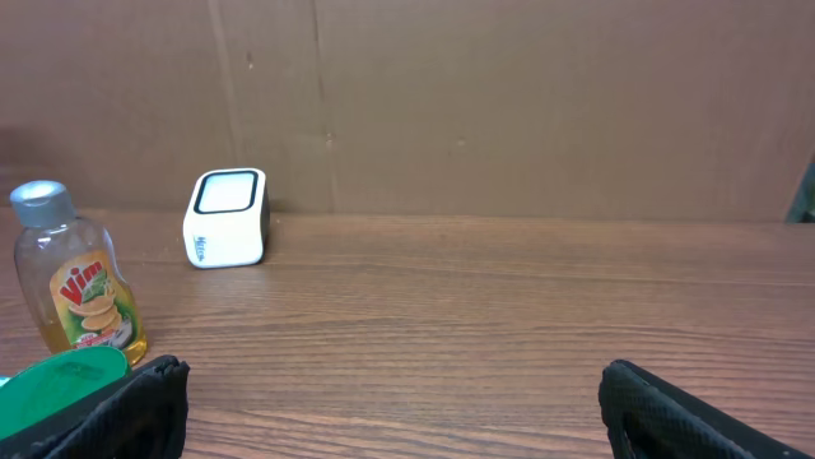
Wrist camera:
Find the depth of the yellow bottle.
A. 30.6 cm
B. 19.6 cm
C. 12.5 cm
A. 30.6 cm
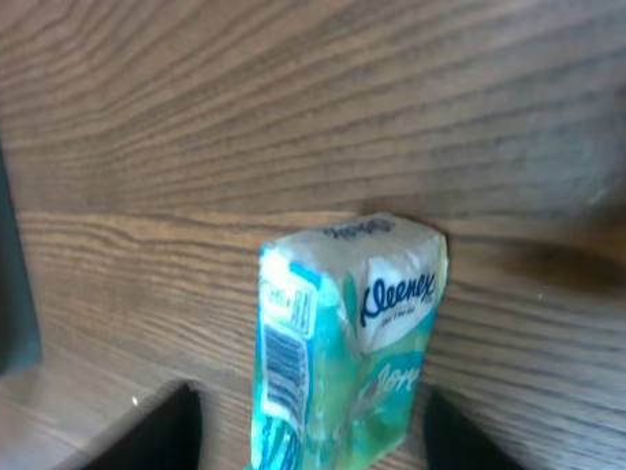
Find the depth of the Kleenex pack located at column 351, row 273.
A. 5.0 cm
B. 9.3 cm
B. 9.3 cm
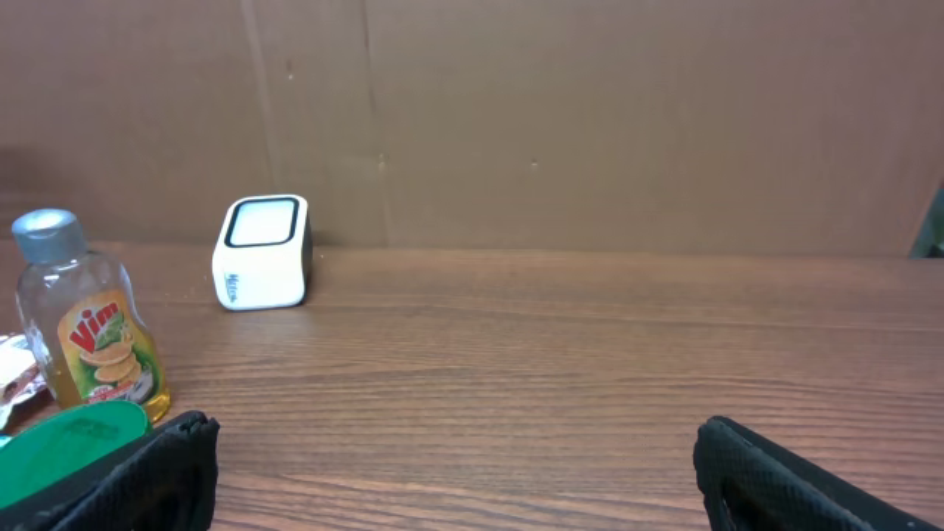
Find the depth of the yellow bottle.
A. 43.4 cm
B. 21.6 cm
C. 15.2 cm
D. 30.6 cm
D. 30.6 cm
